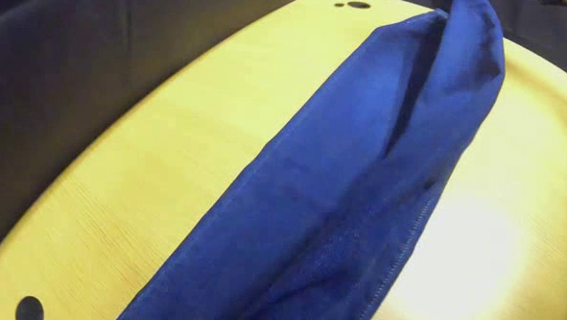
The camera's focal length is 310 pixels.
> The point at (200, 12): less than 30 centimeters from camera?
No
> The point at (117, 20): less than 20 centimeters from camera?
No
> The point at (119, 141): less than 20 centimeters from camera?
No
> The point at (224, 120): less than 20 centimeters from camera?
No
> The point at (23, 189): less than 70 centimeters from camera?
Yes
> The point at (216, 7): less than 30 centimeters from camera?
No
